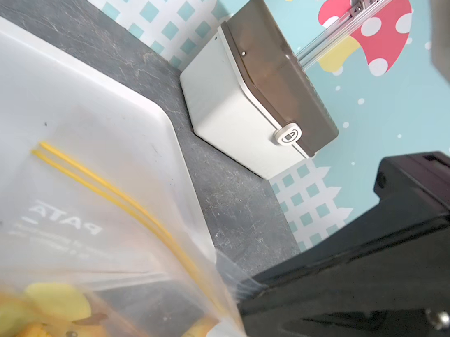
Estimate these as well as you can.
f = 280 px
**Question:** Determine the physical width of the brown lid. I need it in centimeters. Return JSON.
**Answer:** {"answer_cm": 9.0}

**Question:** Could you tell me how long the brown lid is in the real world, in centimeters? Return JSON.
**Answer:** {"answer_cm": 33.3}

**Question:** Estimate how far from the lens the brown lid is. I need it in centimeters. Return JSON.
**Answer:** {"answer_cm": 46.4}

